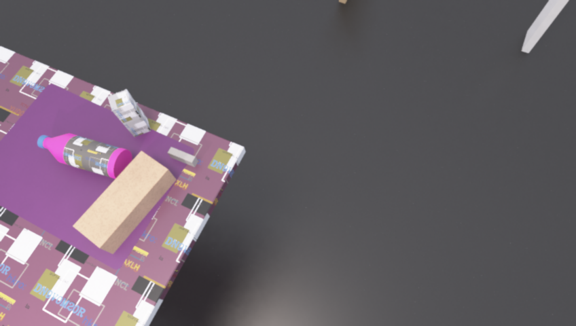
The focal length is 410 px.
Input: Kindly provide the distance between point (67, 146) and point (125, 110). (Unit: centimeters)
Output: Approximately 15 cm.
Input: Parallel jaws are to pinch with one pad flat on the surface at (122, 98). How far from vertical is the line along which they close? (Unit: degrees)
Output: Approximately 0 deg.
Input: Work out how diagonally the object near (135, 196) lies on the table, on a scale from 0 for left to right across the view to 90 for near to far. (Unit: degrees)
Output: Approximately 55 deg.
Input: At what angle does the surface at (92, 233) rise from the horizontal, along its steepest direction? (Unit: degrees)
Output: Approximately 0 deg.
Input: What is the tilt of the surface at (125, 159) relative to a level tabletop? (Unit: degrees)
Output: Approximately 90 deg.
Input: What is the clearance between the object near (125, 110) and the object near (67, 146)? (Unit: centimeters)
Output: Approximately 5 cm.
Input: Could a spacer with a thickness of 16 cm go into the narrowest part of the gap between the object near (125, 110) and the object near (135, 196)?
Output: No.
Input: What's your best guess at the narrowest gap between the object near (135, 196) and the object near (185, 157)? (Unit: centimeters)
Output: Approximately 3 cm.
